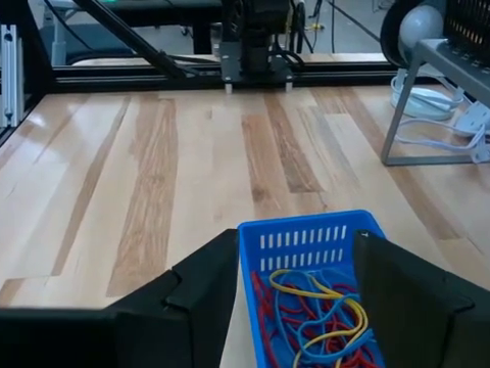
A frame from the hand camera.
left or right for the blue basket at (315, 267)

Right

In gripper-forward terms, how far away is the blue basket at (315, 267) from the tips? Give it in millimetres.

About 155 millimetres

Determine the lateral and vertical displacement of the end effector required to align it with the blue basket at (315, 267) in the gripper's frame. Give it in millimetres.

35 millimetres right, 116 millimetres down

